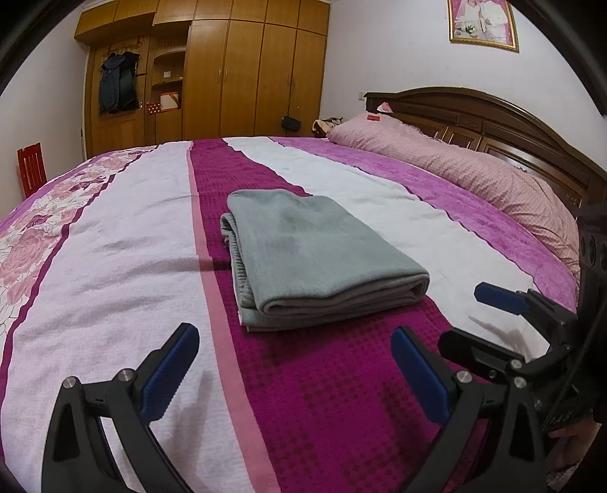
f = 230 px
- Which lies at the greater depth: the surface at column 271, row 60 or the surface at column 304, row 262?
- The surface at column 271, row 60.
- Of the surface at column 215, row 209 and the surface at column 219, row 118, which one is farther from the camera?
- The surface at column 219, row 118.
- please estimate depth for the surface at column 269, row 360
Measure in inches.
- 5 inches.
- Say the depth of the surface at column 482, row 244. Measure in inches.
- 13 inches.
- Are the camera and the surface at column 305, row 113 separated by more than 50 inches? (yes/no)
- Yes.
- The surface at column 305, row 113 is how far from the surface at column 304, row 262, in inches?
- 113 inches.
- Give me the direct distance from the surface at column 482, row 244 to the surface at column 215, row 209. Measure in inches.
- 18 inches.
